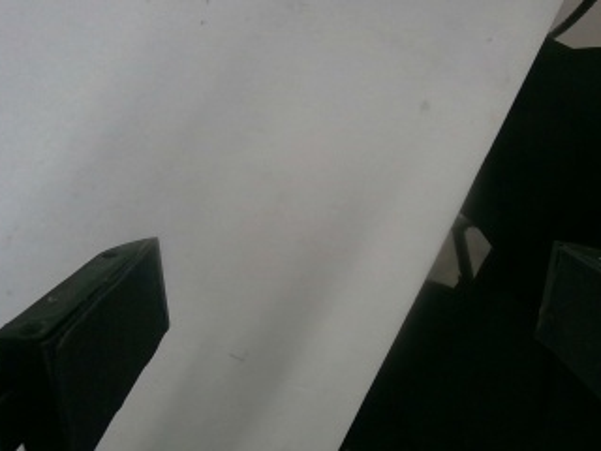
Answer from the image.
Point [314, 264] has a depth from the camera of 18.8 cm.
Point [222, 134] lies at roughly 18.3 cm from the camera.
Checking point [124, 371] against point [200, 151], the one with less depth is point [124, 371].
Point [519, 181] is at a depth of 36.2 cm.
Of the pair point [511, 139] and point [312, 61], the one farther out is point [511, 139].
